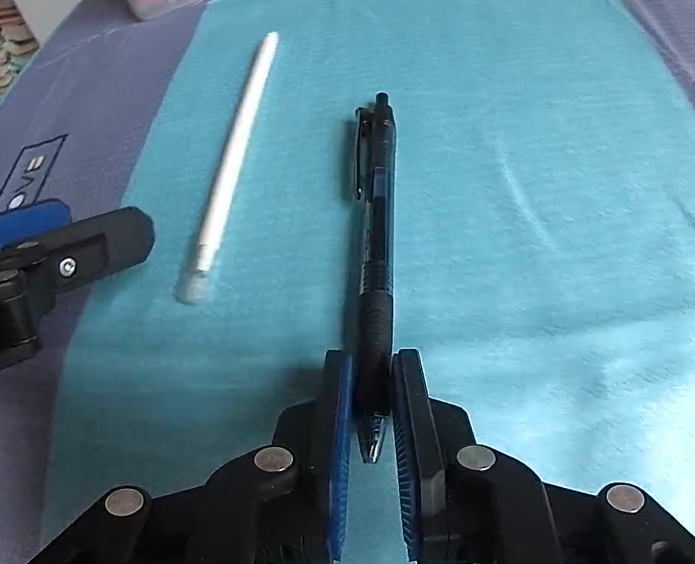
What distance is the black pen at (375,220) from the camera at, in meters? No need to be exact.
It's roughly 0.15 meters from the lens.
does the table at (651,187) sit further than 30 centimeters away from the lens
no
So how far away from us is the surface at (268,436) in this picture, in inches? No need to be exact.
Roughly 5 inches.
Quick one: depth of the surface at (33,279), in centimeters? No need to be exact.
Estimated at 11 centimeters.
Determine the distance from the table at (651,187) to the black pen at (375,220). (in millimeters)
Around 101 millimeters.
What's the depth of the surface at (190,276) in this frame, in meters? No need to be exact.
I'd say 0.17 meters.
